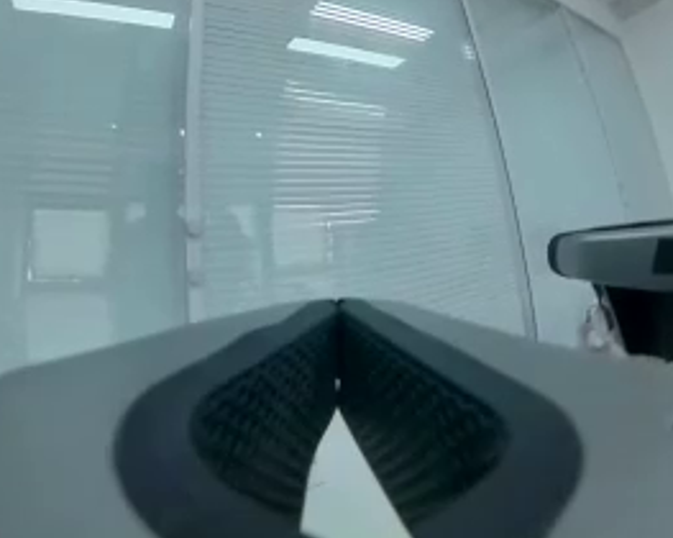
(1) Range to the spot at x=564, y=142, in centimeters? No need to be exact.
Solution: 136 centimeters
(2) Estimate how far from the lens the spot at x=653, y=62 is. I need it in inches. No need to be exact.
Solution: 77 inches
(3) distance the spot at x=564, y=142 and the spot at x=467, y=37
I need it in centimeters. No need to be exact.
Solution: 61 centimeters
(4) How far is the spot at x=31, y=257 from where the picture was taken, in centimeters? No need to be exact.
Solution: 57 centimeters
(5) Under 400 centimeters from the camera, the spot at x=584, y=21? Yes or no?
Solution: yes
